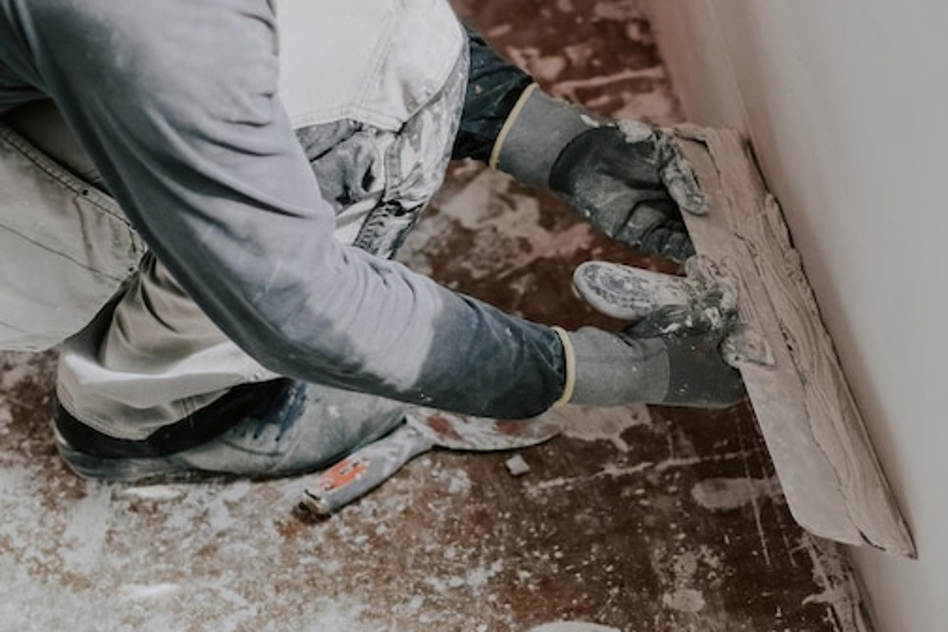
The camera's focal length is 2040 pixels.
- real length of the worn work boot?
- approx. 0.28 meters
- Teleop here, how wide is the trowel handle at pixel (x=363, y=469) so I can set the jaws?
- approx. 0.03 meters
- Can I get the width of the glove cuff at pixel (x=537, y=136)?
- approx. 0.07 meters
